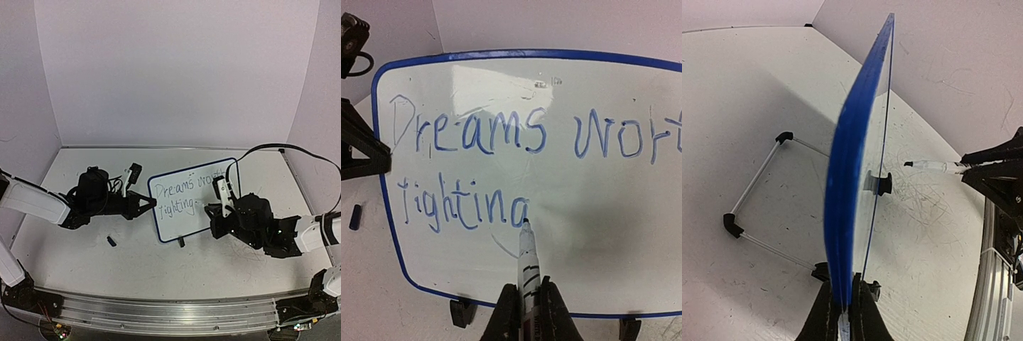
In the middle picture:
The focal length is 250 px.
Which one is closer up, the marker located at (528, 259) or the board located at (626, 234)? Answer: the marker
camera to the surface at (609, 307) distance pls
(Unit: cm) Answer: 17.6 centimeters
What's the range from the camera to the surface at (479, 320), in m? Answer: 0.215 meters
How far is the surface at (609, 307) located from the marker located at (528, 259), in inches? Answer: 5.1 inches
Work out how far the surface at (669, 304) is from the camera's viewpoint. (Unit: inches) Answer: 6.4 inches
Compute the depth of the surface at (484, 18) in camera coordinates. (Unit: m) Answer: 0.594 meters
